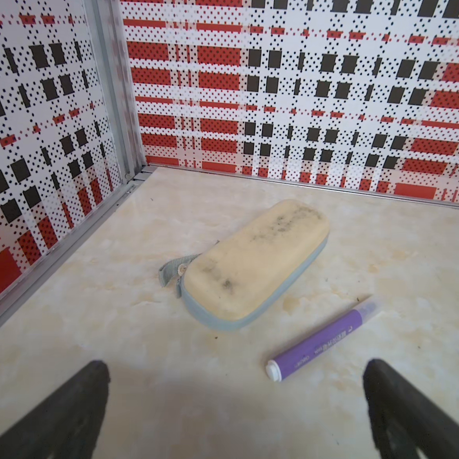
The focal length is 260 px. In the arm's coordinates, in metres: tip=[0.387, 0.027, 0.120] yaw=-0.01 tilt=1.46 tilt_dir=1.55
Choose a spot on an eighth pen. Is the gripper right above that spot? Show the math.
Eighth pen: at (323, 342)
Spot straight below the gripper: below the image
Gap right in the image: about 0.077 m
Gap up in the image: about 0.082 m
Image right, in the arm's axes = (cos(yaw), sin(yaw)) = (cos(-0.01), sin(-0.01)) = (1.000, -0.010)
Image up, in the arm's axes = (-sin(yaw), cos(yaw)) = (0.010, 1.000)
Move = gap right * image right + gap up * image up = 0.077 * (1.000, -0.010) + 0.082 * (0.010, 1.000) = (0.078, 0.081) m
Target = tip + move = (0.387, 0.027) + (0.078, 0.081) = (0.465, 0.108) m
Length of the move = sqrt(0.078^2 + 0.081^2) = 0.112 m
Lined up (within 0.02 m)? 0.112 >= 0.02, so no
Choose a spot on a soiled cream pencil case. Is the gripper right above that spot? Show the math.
Soiled cream pencil case: at (255, 260)
Spot straight below the gripper: below the image
Gap right in the image: about 0.022 m
Gap up in the image: about 0.131 m
Image right, in the arm's axes = (cos(yaw), sin(yaw)) = (cos(-0.01), sin(-0.01)) = (1.000, -0.010)
Image up, in the arm's axes = (-sin(yaw), cos(yaw)) = (0.010, 1.000)
Move = gap right * image right + gap up * image up = 0.022 * (1.000, -0.010) + 0.131 * (0.010, 1.000) = (0.023, 0.131) m
Target = tip + move = (0.387, 0.027) + (0.023, 0.131) = (0.410, 0.158) m
Length of the move = sqrt(0.023^2 + 0.131^2) = 0.133 m
Lined up (within 0.02 m)? 0.133 >= 0.02, so no
